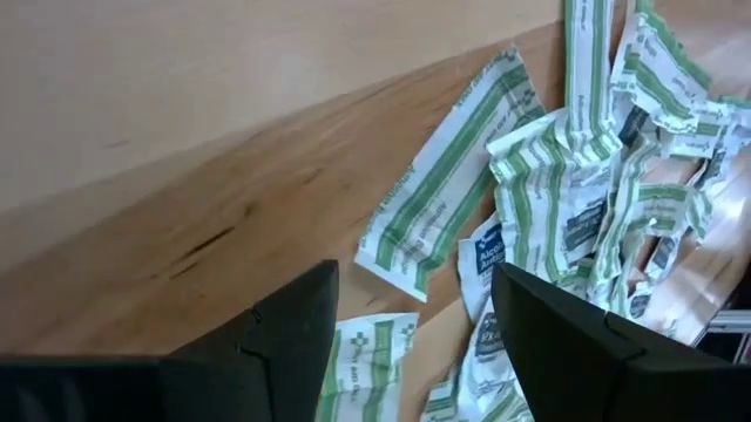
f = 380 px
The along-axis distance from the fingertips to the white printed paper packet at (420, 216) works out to 1.1 cm.
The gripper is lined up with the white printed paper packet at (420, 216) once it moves 0.3 cm right and 1.6 cm up.
